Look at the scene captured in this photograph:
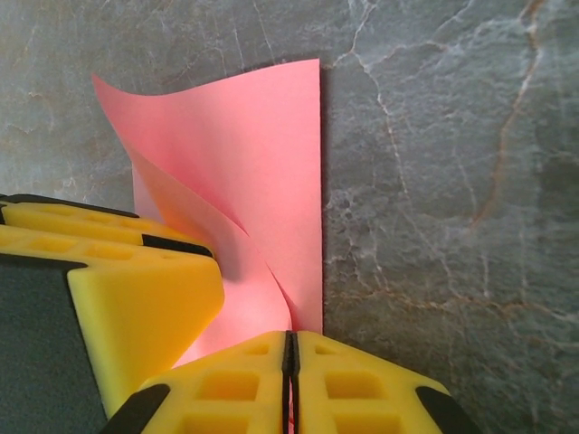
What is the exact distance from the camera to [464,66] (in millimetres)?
62

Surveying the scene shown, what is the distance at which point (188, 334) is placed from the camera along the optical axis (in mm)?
88

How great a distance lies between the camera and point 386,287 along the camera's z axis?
77 millimetres

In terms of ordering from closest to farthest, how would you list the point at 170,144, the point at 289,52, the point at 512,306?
the point at 512,306 → the point at 289,52 → the point at 170,144

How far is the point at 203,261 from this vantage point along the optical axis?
0.303 feet

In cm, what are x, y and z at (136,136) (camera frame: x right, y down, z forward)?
(-5.9, -2.9, 13.1)

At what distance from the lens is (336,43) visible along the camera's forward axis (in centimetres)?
7.8

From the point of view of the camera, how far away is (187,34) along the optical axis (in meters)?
0.110

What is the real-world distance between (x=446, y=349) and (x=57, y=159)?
21.3cm

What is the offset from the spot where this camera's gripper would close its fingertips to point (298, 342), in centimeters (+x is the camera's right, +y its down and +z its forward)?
(0.1, -0.6, -1.2)

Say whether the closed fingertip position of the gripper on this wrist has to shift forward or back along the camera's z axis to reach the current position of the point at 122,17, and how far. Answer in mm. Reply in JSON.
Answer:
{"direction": "forward", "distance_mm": 40}

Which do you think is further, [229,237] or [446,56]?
[229,237]

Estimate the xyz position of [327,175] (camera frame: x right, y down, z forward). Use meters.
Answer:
(0.008, -0.009, 0.083)

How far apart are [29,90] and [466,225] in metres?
0.253

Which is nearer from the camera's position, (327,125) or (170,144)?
(327,125)

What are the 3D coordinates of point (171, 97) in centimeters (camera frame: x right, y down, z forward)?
(-4.0, -3.9, 11.6)

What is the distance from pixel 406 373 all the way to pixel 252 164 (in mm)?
62

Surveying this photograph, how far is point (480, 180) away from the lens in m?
0.063

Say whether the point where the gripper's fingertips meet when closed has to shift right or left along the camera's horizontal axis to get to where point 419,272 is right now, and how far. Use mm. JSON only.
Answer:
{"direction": "right", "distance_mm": 25}

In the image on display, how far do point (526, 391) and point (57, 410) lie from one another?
0.292 feet

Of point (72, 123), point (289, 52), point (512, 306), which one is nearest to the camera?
point (512, 306)

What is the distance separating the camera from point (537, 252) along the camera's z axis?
5.9cm

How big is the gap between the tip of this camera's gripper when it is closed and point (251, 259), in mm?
26

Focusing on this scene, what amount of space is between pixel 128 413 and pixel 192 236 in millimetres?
67

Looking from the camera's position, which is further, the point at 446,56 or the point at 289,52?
the point at 289,52

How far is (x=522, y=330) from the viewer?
0.061 meters
